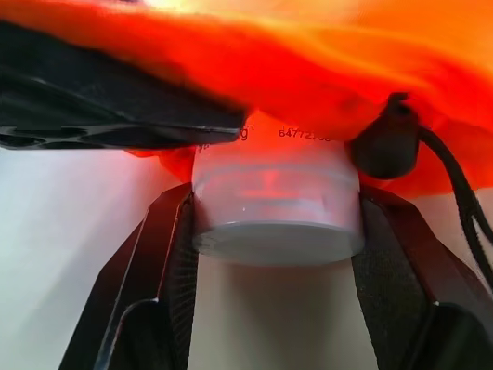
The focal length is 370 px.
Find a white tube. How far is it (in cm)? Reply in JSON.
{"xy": [271, 207], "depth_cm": 7.1}
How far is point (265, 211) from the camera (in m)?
0.071
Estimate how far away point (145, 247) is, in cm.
6.7
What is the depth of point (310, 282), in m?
0.091
